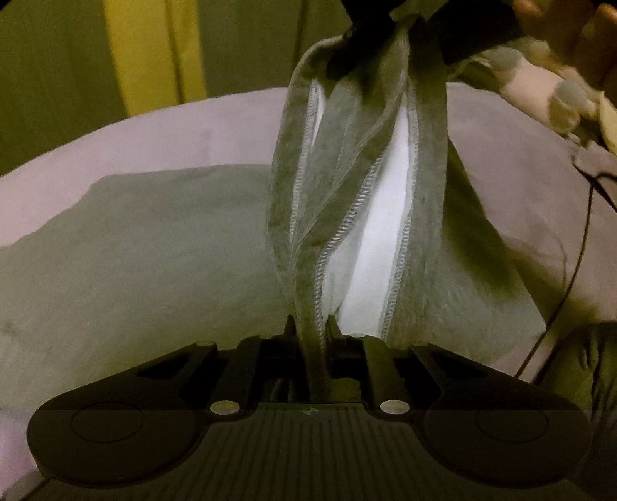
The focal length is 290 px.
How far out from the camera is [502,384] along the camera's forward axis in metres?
0.06

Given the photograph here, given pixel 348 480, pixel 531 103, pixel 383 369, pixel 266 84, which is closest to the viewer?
pixel 348 480

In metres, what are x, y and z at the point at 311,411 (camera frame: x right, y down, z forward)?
(0.000, 0.036, 0.060)

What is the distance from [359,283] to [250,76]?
1.19 meters

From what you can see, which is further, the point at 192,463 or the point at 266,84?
the point at 266,84

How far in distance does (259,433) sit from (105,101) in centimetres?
129.6

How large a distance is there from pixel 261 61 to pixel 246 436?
1254mm

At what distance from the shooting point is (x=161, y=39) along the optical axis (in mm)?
725

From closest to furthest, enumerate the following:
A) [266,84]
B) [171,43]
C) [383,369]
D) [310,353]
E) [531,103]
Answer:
1. [383,369]
2. [310,353]
3. [531,103]
4. [171,43]
5. [266,84]

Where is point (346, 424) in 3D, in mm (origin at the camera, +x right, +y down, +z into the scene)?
(8, 37, 55)

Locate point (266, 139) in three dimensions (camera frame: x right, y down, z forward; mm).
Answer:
(-52, -141, 326)

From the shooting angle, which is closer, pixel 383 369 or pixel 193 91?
pixel 383 369

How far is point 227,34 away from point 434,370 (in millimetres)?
1201

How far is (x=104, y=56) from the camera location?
2.203ft

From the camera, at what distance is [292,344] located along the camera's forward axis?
10.4cm

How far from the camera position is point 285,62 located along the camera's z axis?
101.3 centimetres

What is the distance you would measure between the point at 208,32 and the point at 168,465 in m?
1.20

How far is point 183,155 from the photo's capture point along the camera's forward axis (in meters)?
0.31

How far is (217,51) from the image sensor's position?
864 mm

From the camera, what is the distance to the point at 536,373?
0.634 ft

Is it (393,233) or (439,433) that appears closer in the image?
(439,433)

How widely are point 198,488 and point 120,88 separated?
1.28 metres

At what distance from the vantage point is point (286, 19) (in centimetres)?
84.9
